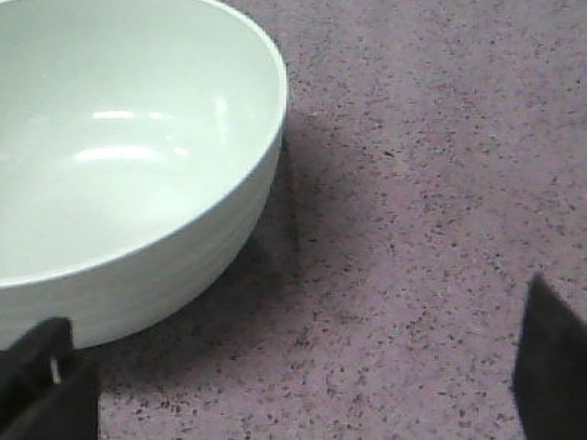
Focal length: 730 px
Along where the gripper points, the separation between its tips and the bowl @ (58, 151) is 27.5 centimeters.
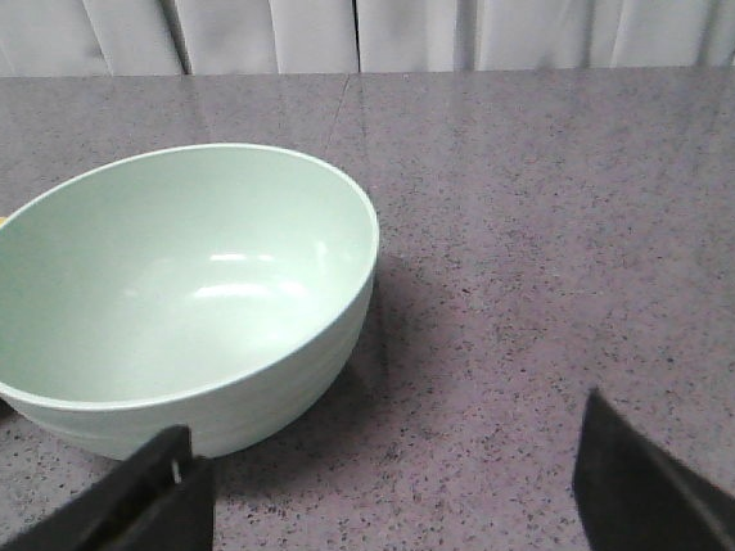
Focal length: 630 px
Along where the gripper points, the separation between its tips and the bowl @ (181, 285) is 27.5 centimeters.
